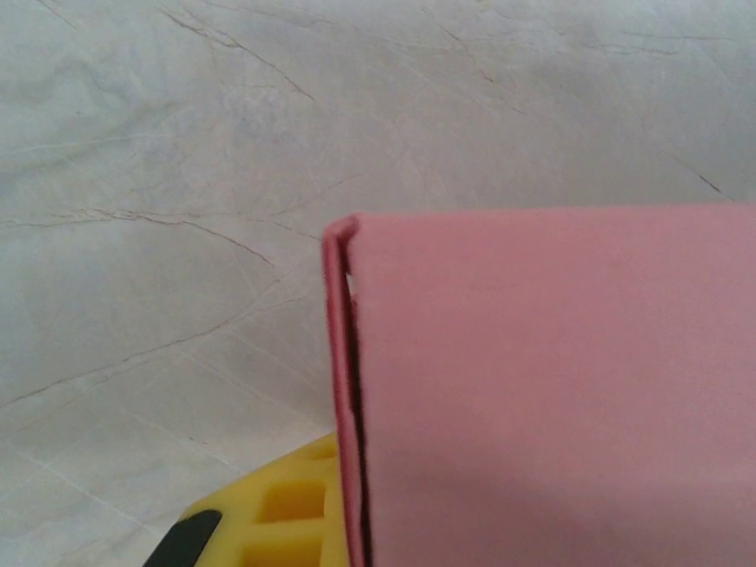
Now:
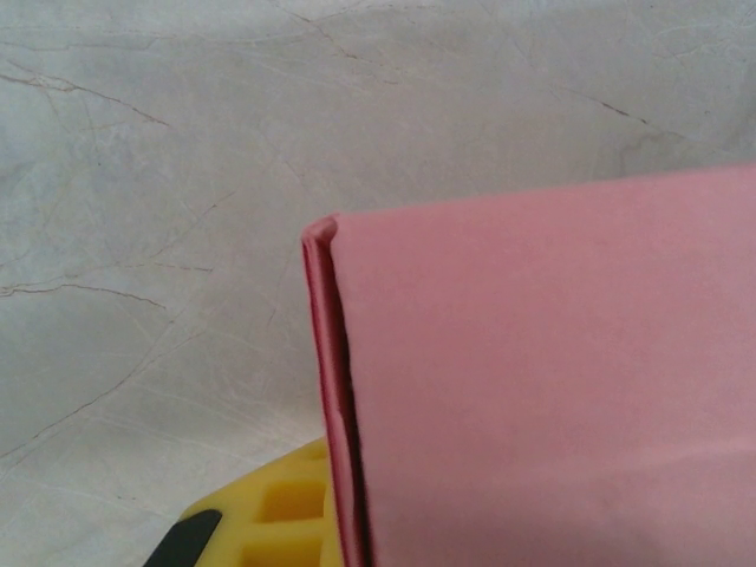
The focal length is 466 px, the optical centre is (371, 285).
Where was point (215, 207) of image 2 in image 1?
[340, 184]
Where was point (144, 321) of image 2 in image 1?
[252, 274]
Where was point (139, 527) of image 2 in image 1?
[204, 472]
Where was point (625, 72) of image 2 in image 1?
[723, 153]
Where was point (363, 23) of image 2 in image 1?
[504, 53]
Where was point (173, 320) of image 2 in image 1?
[279, 280]
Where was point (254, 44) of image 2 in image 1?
[405, 47]
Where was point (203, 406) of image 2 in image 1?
[290, 369]
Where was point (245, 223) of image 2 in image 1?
[364, 206]
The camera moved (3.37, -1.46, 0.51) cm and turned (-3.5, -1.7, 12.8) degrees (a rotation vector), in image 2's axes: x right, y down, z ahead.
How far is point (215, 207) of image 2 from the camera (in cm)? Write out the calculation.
In image 1: (340, 184)
Lens distortion: small
Without the rotation = (340, 184) rotated by (3.5, 1.7, -12.8) degrees = (328, 162)
Parallax in x = 328 − 215 = 113 px
Pixels from centre = 328 − 371 = -43 px
Depth = (focal length × move right − pixels from centre × move ahead) ÷ parallax = (466 × 3.37 − (-43) × 0.51) ÷ 113 = (1570.42 − (-21.93)) ÷ 113 = 1592.35 ÷ 113 = 14.1 cm
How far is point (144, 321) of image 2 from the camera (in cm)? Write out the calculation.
In image 1: (252, 274)
Lens distortion: small
Without the rotation = (252, 274) rotated by (3.5, 1.7, -12.8) degrees = (264, 271)
Parallax in x = 264 − 144 = 120 px
Pixels from centre = 264 − 371 = -107 px
Depth = (focal length × move right − pixels from centre × move ahead) ÷ parallax = (466 × 3.37 − (-107) × 0.51) ÷ 120 = (1570.42 − (-54.57)) ÷ 120 = 1624.99 ÷ 120 = 13.5 cm
